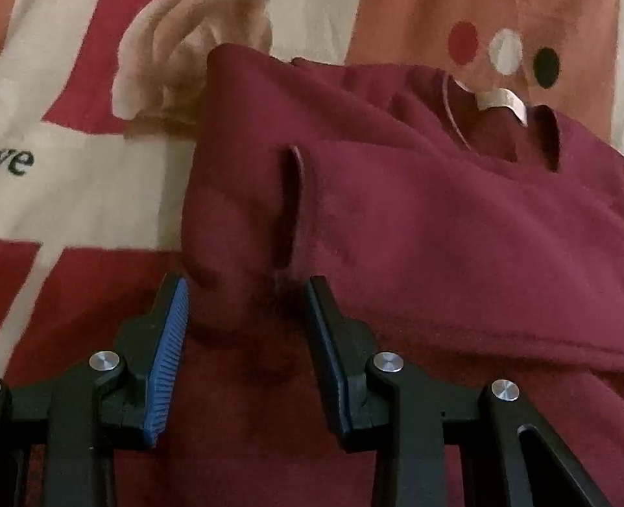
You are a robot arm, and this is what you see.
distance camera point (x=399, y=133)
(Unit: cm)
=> ~18.5 centimetres.
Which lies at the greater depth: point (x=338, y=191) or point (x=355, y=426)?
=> Point (x=338, y=191).
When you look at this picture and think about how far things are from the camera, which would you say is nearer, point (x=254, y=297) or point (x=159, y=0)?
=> Point (x=254, y=297).
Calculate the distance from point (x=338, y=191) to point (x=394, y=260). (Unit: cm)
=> ~3.3 centimetres.
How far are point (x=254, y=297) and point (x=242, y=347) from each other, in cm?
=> ~1.8 centimetres.
